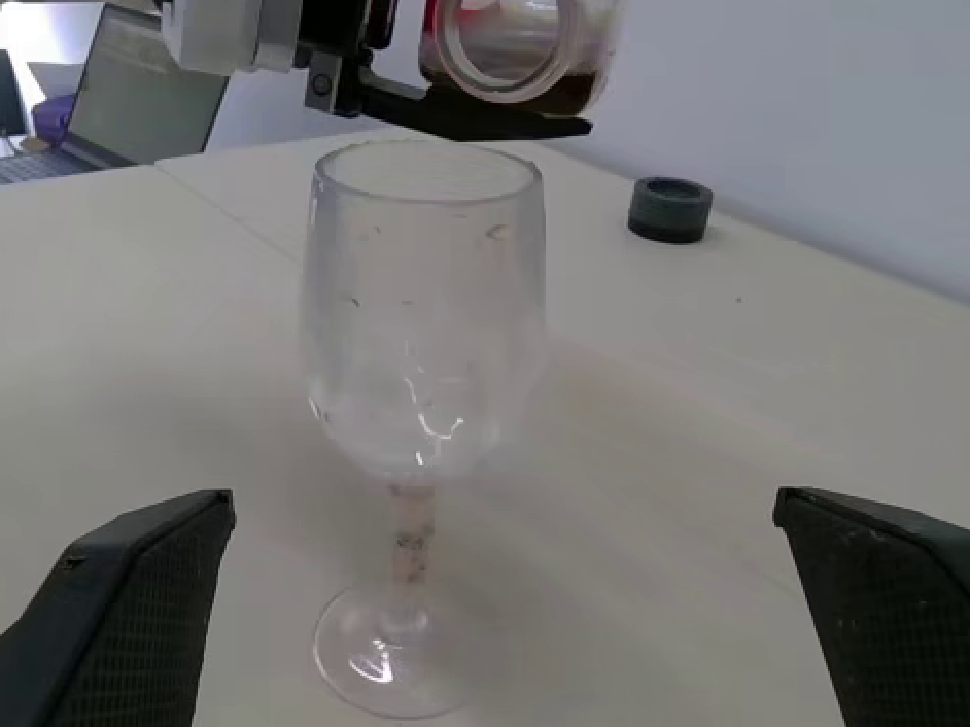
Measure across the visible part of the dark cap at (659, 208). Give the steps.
True span ≈ 6.3 cm
Edges: (631, 201), (707, 220)
Apparent span = √((707 − 631)² + (220 − 201)²) = 78 px
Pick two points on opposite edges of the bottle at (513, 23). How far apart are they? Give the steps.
True span ≈ 5.4 cm
Edges: (427, 3), (615, 47)
Apparent span = √((615 − 427)² + (47 − 3)²) = 193 px
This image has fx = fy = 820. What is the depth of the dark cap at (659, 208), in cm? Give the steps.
Distance from the camera = focal length × true span / apparent span = 820 × 6.3 / 78 = 66.2 cm
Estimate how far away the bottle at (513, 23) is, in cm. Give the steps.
Distance from the camera = focal length × true span / apparent span = 820 × 5.4 / 193 = 22.9 cm
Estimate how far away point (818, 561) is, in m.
0.09
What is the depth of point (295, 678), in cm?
30.1
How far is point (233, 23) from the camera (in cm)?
21.0
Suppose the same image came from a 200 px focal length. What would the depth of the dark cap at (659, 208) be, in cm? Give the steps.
Distance from the camera = focal length × true span / apparent span = 200 × 6.3 / 78 = 16.2 cm
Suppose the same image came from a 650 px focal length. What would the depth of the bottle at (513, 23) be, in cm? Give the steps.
Distance from the camera = focal length × true span / apparent span = 650 × 5.4 / 193 = 18.2 cm
